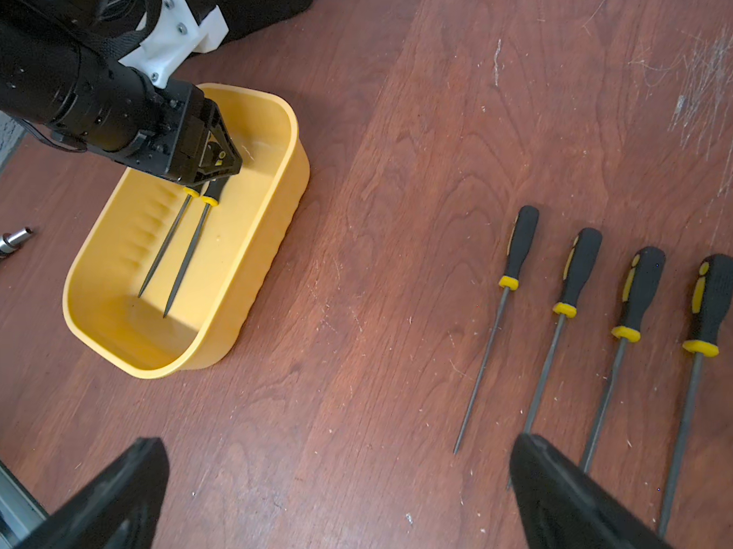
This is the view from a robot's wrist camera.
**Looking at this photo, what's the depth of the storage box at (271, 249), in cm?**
I'd estimate 31.9 cm.

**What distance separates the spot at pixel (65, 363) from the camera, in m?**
I'd estimate 0.361 m.

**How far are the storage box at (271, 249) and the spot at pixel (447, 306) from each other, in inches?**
Roughly 6.2 in.

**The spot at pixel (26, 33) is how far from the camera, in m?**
Looks like 0.171 m.

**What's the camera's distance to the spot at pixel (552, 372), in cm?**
Roughly 26.5 cm from the viewpoint.

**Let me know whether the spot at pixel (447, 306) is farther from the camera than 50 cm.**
no

